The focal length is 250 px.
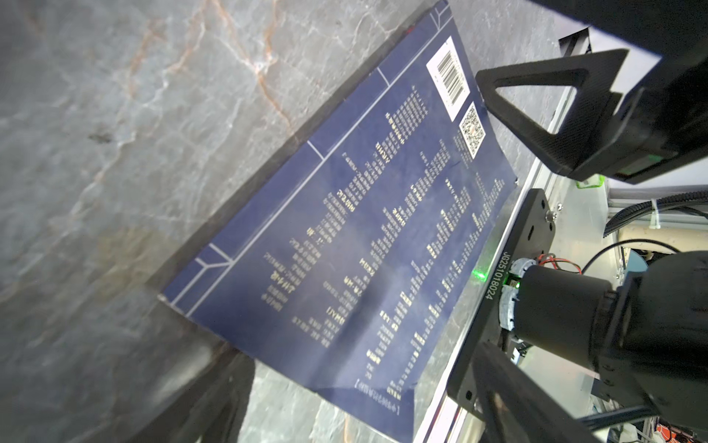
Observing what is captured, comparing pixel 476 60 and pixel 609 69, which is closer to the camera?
pixel 609 69

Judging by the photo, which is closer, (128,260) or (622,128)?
(128,260)

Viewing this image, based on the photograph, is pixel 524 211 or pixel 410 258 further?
pixel 524 211

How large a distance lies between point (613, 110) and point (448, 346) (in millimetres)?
164

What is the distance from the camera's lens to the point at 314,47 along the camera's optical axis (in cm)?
10.2

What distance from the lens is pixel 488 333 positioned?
0.643 feet

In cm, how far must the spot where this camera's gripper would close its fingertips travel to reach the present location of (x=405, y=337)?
6.0

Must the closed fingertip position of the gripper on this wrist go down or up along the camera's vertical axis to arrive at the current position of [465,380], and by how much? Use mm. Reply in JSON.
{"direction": "down", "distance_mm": 61}

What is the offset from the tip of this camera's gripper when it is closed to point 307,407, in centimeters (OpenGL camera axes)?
(-2.3, -3.1, -2.0)

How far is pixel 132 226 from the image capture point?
7.4cm

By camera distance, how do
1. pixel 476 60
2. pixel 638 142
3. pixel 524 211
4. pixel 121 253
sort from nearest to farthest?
pixel 121 253 < pixel 638 142 < pixel 476 60 < pixel 524 211

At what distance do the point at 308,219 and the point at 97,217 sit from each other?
64 mm

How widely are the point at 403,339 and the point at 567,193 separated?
0.944 ft

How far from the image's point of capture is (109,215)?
7.1 cm

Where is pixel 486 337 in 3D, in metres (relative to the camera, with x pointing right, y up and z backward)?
(0.100, -0.088, -0.195)

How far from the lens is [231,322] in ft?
0.30

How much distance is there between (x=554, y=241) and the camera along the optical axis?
289 millimetres

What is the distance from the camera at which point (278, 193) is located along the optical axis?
99mm

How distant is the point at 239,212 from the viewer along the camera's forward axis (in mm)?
91

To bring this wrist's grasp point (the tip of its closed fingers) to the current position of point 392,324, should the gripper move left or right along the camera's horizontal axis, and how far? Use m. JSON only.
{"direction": "right", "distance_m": 0.020}

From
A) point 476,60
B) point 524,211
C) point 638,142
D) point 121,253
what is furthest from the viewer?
point 524,211

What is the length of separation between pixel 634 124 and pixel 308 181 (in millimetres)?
129

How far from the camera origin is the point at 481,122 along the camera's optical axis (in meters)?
0.17

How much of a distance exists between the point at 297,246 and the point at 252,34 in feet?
0.25

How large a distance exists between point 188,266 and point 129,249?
0.02 metres

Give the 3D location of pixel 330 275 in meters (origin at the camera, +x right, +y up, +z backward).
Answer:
(-0.013, -0.025, -0.115)

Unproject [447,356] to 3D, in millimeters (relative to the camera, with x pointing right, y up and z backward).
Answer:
(64, -93, -179)
